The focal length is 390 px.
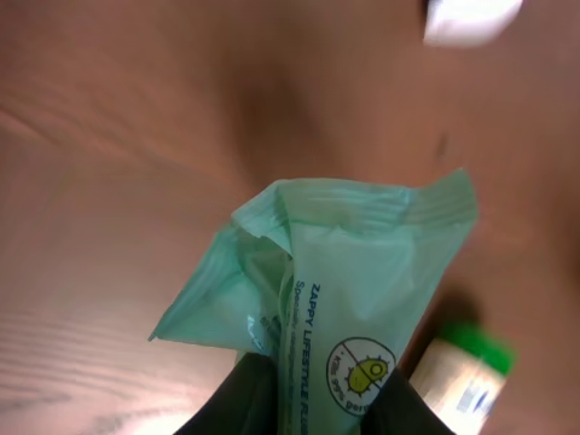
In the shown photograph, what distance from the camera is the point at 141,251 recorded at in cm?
32.1

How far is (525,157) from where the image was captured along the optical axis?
428 mm

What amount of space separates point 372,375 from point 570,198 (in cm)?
49.2

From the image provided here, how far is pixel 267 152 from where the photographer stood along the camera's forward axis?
1.157 ft

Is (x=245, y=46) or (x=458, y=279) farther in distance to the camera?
(x=458, y=279)

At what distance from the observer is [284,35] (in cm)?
36.4

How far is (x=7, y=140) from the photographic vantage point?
0.994 ft

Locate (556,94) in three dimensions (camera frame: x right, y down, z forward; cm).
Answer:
(31.8, -14.6, 44.7)

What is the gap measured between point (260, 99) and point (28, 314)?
0.25 m

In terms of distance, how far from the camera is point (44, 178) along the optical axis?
30.7 cm

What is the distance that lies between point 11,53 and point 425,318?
0.42m

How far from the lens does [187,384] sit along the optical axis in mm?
323

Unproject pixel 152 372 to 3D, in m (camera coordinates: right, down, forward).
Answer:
(-0.109, 0.124, 0.317)

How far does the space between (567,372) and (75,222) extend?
52.3 cm

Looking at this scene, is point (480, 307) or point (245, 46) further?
point (480, 307)

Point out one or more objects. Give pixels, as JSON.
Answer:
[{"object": "pale green wipes packet", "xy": [332, 284]}]

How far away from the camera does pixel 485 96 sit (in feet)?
1.38

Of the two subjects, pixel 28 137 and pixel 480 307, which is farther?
pixel 480 307
